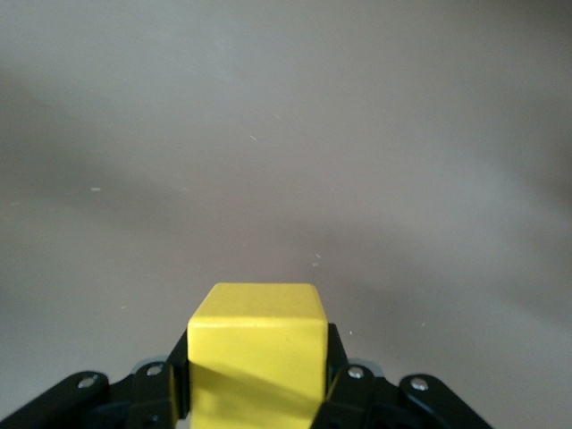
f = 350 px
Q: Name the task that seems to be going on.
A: Gripping or handling a block
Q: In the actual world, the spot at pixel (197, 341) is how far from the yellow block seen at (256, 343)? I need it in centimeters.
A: Approximately 2.1 centimetres.
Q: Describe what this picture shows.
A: A yellow block sits between the black fingers of a gripper, in front of a plain, blurry grey surface with a few small pale specks.
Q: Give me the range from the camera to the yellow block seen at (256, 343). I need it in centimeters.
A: Maybe 12.2 centimetres.
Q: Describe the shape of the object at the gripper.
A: Rectangular block with a tapered top
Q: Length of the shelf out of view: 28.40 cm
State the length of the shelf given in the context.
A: 28.40 cm
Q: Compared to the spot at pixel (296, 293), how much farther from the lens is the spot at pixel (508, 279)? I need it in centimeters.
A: 23.1 centimetres farther.
